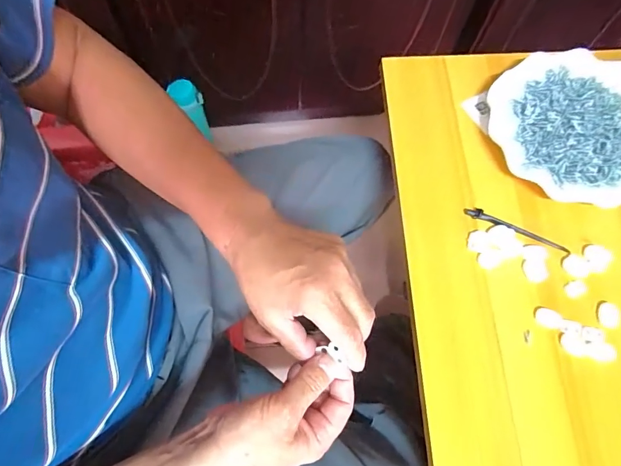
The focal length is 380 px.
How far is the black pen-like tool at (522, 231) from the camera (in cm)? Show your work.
Edges: (463, 209), (567, 248)
Actual size parallel to the image plane ≈ 11.2 cm
Size in the image = √((567 - 463)² + (248 - 209)²) = 111 px
Depth = focal length × actual size / size in the image = 380 × 11.2 / 111 = 38.3 cm
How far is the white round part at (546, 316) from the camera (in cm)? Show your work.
Edges: (534, 311), (563, 323)
Actual size parallel to the image plane ≈ 3.0 cm
Size in the image = √((563 - 534)² + (323 - 311)²) = 31 px
Depth = focal length × actual size / size in the image = 380 × 3.0 / 31 = 36.8 cm
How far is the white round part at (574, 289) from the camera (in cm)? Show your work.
Edges: (563, 288), (587, 288)
Actual size parallel to the image plane ≈ 2.3 cm
Size in the image = 587 - 563 = 24 px
Depth = focal length × actual size / size in the image = 380 × 2.3 / 24 = 36.4 cm
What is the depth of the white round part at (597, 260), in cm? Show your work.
Edges: (582, 256), (612, 256)
Actual size parallel to the image plane ≈ 2.9 cm
Size in the image = 612 - 582 = 30 px
Depth = focal length × actual size / size in the image = 380 × 2.9 / 30 = 36.7 cm
